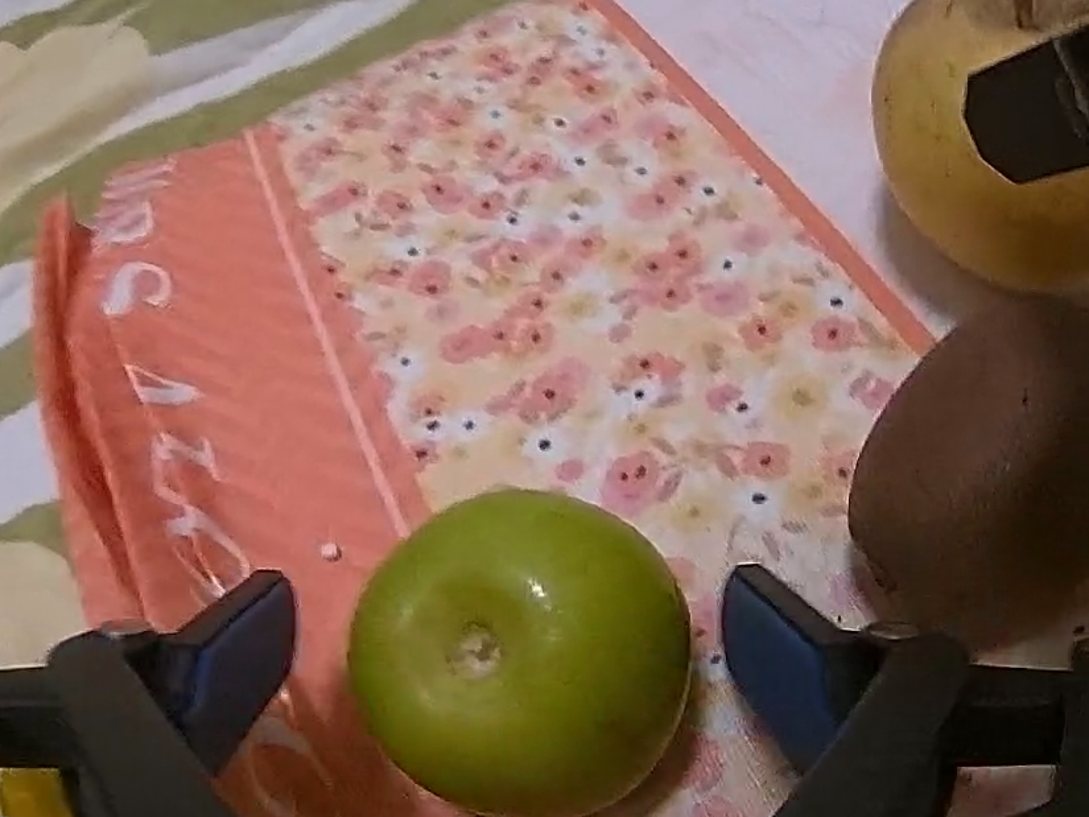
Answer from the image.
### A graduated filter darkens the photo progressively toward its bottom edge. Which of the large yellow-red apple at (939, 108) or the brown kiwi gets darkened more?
the brown kiwi

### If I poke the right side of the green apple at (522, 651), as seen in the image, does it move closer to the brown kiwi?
no

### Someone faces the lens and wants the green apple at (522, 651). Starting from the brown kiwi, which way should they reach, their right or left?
right

